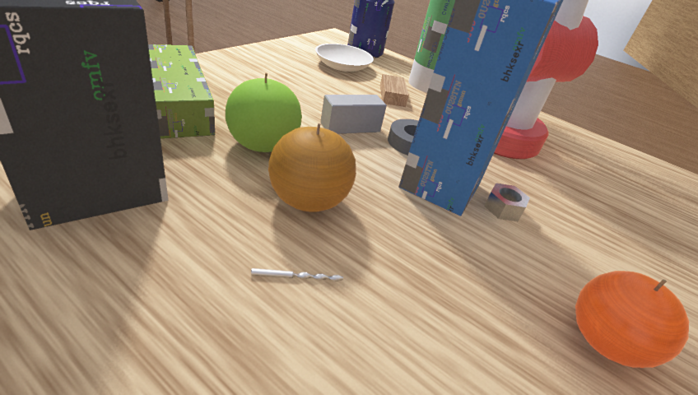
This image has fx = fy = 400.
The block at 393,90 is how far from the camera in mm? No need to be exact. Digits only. 614
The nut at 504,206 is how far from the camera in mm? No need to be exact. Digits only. 422
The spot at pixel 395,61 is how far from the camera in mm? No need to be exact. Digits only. 787
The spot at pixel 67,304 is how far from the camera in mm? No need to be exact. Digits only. 272
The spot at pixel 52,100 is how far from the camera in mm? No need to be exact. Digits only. 271
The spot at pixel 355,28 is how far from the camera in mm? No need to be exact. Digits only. 745
